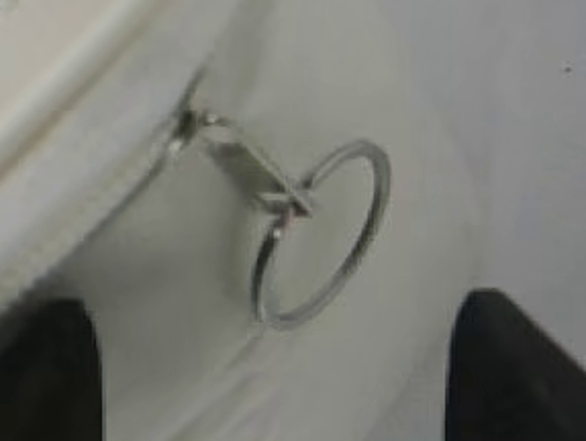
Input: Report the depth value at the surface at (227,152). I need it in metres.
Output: 0.12 m
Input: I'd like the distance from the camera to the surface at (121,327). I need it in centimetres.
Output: 13 cm
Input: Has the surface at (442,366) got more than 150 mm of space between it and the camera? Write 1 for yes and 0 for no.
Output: 1
